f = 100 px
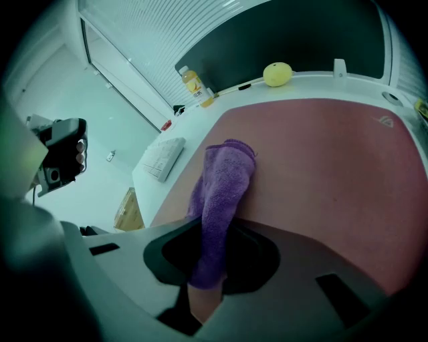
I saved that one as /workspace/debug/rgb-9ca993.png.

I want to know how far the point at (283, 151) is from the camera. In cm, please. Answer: 12.1 cm
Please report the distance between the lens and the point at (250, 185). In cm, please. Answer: 12.3 cm
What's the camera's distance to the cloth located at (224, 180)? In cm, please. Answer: 9.7 cm
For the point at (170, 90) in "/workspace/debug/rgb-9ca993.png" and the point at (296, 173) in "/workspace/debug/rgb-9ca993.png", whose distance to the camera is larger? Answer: the point at (170, 90) in "/workspace/debug/rgb-9ca993.png"
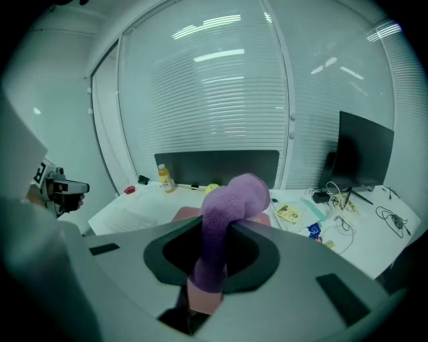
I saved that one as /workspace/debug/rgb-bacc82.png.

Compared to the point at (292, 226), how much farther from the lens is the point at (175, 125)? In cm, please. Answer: 30.8 cm
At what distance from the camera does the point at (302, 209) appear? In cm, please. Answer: 34.1 cm
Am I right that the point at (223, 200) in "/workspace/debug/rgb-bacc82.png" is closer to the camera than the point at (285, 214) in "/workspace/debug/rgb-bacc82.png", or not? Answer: yep
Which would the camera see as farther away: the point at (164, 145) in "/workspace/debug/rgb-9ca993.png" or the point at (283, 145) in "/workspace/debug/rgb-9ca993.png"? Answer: the point at (164, 145) in "/workspace/debug/rgb-9ca993.png"
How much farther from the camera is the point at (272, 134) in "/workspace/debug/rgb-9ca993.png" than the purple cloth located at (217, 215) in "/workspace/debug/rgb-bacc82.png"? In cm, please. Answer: 5.5 cm
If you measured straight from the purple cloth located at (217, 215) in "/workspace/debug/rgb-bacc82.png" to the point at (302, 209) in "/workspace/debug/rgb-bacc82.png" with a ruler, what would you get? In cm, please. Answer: 47.1 cm
